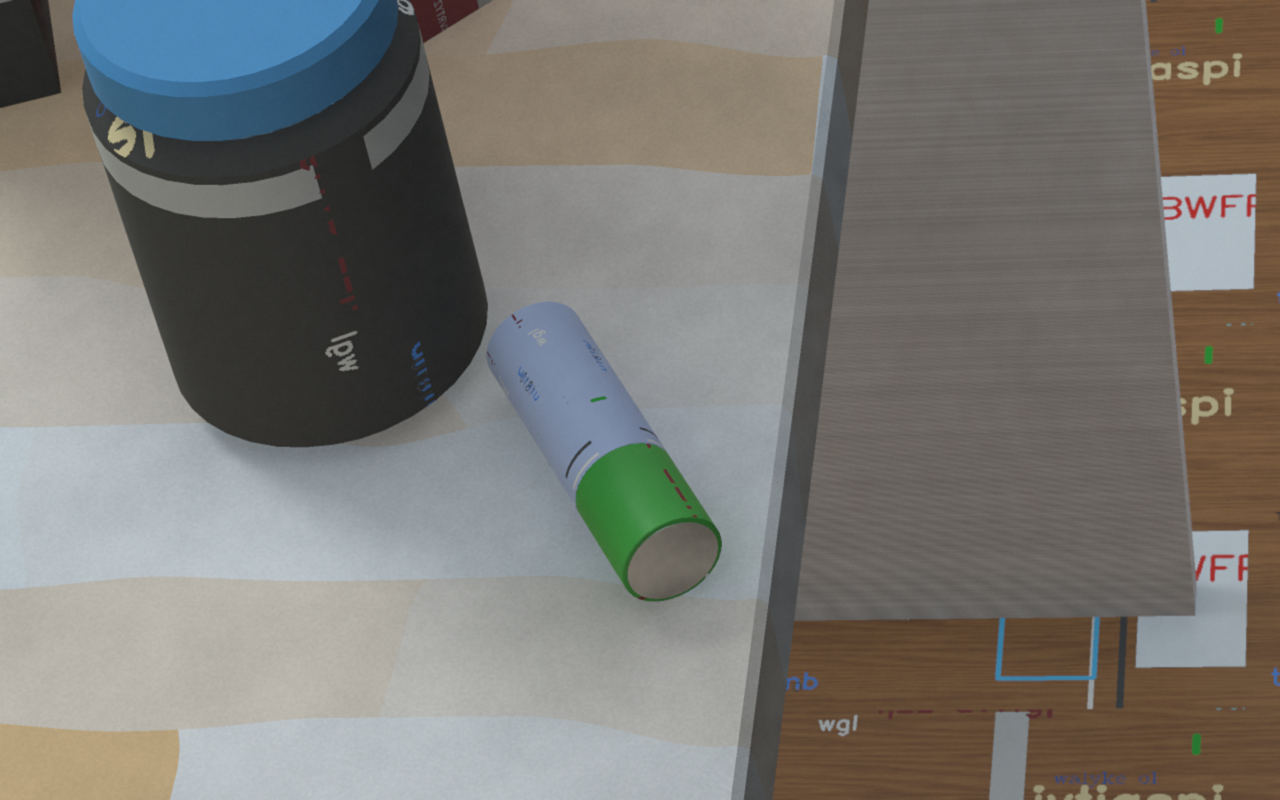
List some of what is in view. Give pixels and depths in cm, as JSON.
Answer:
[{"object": "battery", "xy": [603, 452], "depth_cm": 79.5}]

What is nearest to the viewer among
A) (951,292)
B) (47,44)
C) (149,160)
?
(149,160)

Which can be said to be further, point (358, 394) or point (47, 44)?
point (47, 44)

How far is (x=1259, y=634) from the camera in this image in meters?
1.954

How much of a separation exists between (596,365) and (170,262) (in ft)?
0.283

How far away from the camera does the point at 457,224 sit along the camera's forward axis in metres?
0.824

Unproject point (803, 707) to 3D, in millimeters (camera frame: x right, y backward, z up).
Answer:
(78, -1966, -147)

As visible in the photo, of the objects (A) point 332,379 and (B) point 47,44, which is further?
(B) point 47,44

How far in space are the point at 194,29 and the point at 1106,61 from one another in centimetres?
98.7

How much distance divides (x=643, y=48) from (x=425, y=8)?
50 mm

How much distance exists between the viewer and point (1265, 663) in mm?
1941

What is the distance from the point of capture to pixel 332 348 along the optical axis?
811 mm

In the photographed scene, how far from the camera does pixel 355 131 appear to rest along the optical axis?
78.0 centimetres

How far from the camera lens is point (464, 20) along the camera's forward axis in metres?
0.926

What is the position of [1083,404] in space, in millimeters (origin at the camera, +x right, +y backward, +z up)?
(202, -1872, -2)

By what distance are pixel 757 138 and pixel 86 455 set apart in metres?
0.159

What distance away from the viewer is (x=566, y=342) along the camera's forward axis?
818mm

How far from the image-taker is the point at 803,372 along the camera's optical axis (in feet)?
2.762
